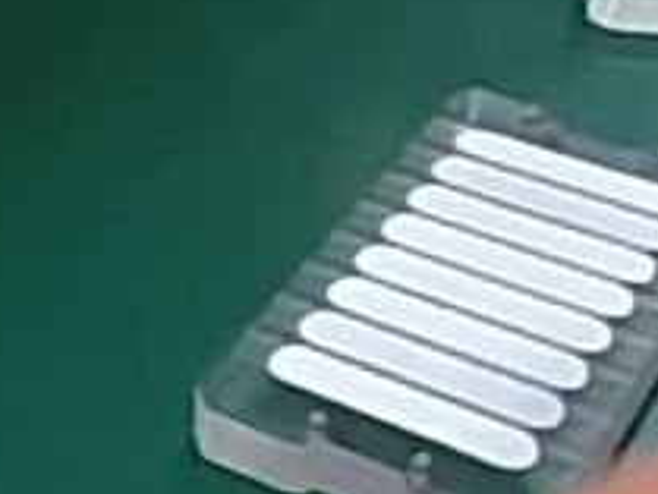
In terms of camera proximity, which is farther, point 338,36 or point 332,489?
point 338,36

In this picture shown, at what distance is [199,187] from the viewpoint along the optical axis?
428 mm

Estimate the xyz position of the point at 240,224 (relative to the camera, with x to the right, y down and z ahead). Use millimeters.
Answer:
(-19, -5, 420)

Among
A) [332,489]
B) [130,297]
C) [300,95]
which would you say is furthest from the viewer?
[300,95]

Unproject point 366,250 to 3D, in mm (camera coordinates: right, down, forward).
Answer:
(7, 1, 386)

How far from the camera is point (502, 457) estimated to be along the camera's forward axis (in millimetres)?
344

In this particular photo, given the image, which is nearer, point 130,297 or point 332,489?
point 332,489

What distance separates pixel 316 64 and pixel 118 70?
4.7 centimetres

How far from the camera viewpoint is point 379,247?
0.39 m

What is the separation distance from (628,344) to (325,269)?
0.06m

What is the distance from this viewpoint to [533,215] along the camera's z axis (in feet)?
1.31

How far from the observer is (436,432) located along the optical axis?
34.7 cm

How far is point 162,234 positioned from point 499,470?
0.11 meters

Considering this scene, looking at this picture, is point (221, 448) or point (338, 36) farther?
point (338, 36)

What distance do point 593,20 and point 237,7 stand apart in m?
0.09

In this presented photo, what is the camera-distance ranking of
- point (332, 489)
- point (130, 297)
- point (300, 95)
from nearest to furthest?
1. point (332, 489)
2. point (130, 297)
3. point (300, 95)

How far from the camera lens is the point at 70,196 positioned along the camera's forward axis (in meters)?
0.42

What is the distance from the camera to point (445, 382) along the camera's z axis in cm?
35.8

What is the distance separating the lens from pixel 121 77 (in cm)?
45.0

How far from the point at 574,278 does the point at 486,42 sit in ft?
0.33

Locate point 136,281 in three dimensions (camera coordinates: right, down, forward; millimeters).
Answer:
(-40, 7, 403)

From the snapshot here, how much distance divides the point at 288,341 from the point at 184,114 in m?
0.10

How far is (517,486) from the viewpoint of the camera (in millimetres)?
342
